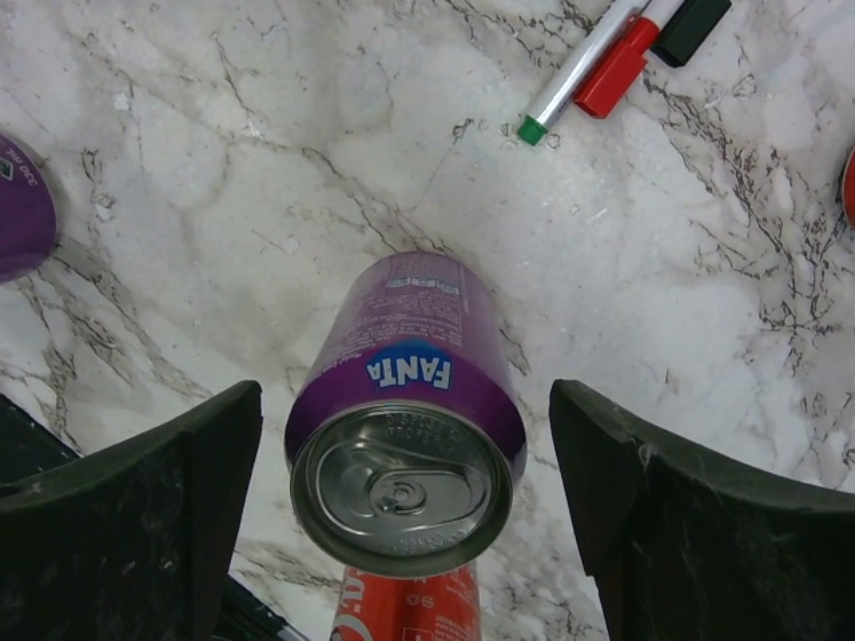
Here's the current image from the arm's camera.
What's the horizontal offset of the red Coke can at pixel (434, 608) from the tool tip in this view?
right 0.008 m
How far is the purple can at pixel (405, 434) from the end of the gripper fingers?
~0.029 m
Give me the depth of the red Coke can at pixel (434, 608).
~0.209 m
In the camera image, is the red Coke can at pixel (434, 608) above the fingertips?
no
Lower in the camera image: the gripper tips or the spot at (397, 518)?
the spot at (397, 518)
